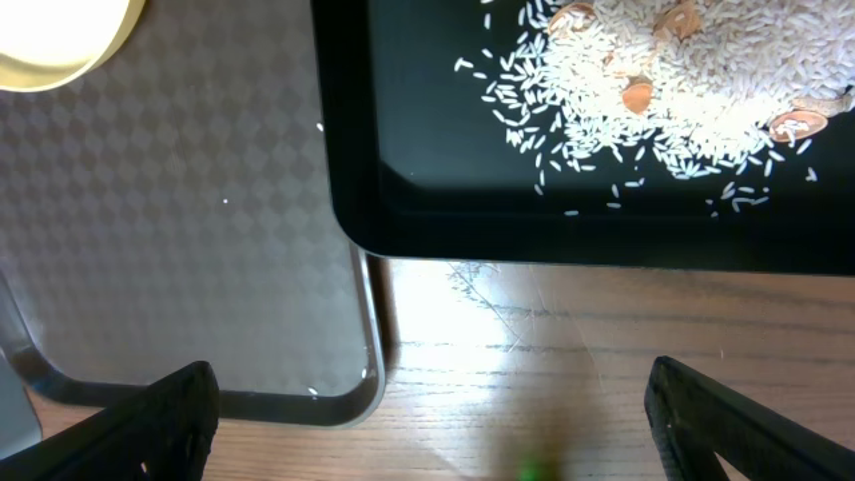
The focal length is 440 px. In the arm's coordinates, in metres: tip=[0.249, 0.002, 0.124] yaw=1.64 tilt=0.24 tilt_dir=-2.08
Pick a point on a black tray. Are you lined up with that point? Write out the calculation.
Black tray: at (434, 198)
Spot straight below the gripper: (474, 242)
Offset right in the picture ≈ -0.024 m
Offset up in the picture ≈ 0.016 m
Picture right, in the arm's axes = (cos(yaw), sin(yaw)) = (cos(1.64), sin(1.64)) = (-0.069, 0.998)
Picture up, in the arm's axes = (-sin(yaw), cos(yaw)) = (-0.998, -0.069)
Move = offset right · picture right + offset up · picture up = -0.024 · (-0.069, 0.998) + 0.016 · (-0.998, -0.069) = (-0.014, -0.025) m
Goal = tip + move = (0.249, 0.002) + (-0.014, -0.025) = (0.235, -0.023) m
Length of the move = √((-0.014)² + (-0.025)²) = 0.029 m
Lined up (within 0.02 m)? 0.029 ≥ 0.02, so no
